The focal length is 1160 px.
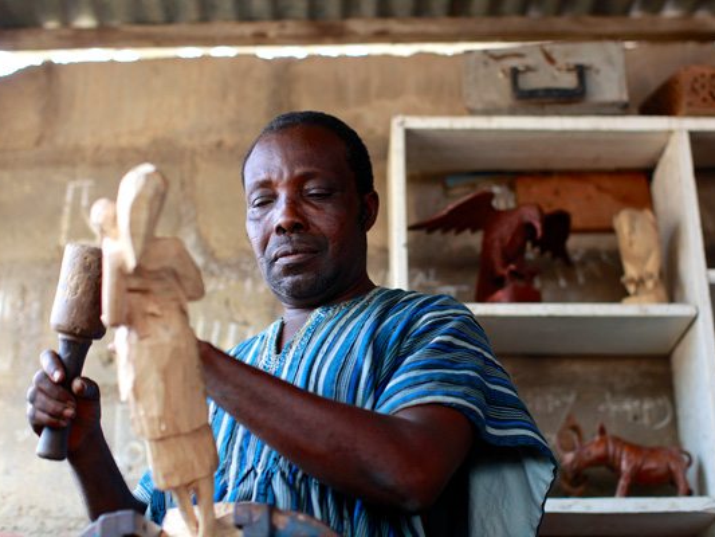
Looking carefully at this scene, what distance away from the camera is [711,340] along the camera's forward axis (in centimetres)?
252

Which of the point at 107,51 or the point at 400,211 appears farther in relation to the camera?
the point at 107,51

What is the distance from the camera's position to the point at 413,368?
144 centimetres

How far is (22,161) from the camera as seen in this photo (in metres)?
3.00

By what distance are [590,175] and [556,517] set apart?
0.96 metres

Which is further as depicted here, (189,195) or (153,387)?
(189,195)

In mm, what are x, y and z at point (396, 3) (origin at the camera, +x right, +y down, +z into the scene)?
(104, -706, 3096)

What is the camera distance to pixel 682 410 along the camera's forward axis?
268cm

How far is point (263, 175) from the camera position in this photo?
165cm

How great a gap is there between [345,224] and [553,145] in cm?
130

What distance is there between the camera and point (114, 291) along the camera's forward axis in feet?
3.68

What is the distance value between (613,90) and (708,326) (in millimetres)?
705

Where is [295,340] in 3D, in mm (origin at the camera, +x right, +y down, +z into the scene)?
(-86, 100, 1624)

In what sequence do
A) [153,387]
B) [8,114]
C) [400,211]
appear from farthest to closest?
1. [8,114]
2. [400,211]
3. [153,387]

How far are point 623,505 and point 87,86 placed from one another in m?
1.73

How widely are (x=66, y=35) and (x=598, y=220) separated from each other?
59.4 inches

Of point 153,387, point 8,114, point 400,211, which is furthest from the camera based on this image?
point 8,114

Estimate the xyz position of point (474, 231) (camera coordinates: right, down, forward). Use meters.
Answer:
(0.28, -0.09, 2.80)

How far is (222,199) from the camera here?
294 cm

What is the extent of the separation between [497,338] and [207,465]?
1.57 meters

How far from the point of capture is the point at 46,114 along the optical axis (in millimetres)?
3043

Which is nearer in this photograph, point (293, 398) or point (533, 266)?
point (293, 398)

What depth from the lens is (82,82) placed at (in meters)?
3.08
